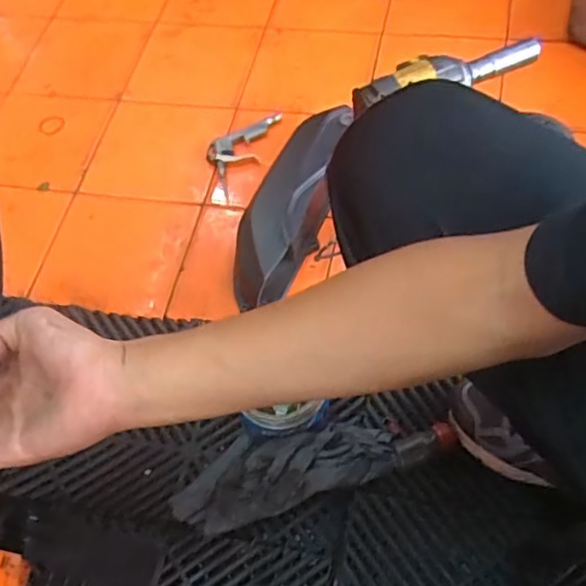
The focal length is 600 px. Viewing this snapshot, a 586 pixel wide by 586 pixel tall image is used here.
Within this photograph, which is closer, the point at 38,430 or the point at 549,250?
the point at 549,250

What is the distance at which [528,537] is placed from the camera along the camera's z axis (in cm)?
57.7

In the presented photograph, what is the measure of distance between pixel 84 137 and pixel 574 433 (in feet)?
2.763

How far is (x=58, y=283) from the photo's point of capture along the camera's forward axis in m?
0.824

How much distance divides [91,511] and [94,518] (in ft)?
0.034

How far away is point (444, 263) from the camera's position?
33.5cm

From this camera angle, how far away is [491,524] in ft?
1.940

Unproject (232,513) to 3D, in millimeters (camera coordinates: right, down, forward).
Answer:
(-64, 239, 605)

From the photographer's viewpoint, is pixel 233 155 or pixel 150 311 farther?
pixel 233 155

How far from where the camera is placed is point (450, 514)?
1.977 ft

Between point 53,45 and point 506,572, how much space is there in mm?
1066

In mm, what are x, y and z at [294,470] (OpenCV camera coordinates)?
(2, 191, 604)

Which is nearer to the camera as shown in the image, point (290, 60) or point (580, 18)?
point (580, 18)

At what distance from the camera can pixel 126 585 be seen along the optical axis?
1.923 ft

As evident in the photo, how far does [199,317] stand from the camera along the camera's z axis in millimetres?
764

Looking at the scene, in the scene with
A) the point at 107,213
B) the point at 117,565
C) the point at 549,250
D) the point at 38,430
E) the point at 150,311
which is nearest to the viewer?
the point at 549,250

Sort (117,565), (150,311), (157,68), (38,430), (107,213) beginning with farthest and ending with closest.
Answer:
(157,68)
(107,213)
(150,311)
(117,565)
(38,430)

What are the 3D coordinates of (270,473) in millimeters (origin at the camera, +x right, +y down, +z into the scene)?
(-23, 194, 604)

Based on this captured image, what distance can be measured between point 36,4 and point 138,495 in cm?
94.7

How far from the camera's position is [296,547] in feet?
1.942

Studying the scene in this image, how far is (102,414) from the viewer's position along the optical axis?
0.366 m

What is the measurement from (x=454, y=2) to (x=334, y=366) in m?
0.968

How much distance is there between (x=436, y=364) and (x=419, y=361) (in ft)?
0.034
